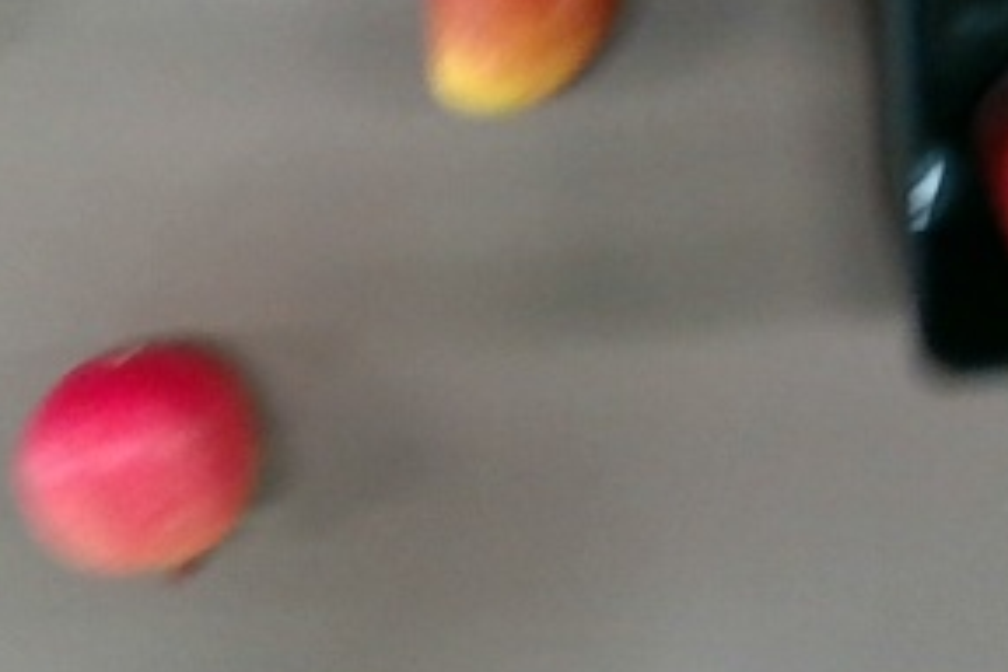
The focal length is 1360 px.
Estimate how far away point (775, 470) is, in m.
0.525
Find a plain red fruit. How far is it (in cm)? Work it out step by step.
Position in the image: (141, 453)
Endpoints: (15, 458), (257, 458)
Span in pixels = 257 - 15 = 242 px
Physical span ≈ 8.1 cm
Depth = focal length * physical span / span in pixels = 1360 * 8.1 / 242 = 45.5 cm
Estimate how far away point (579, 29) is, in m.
0.418
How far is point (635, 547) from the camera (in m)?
0.539
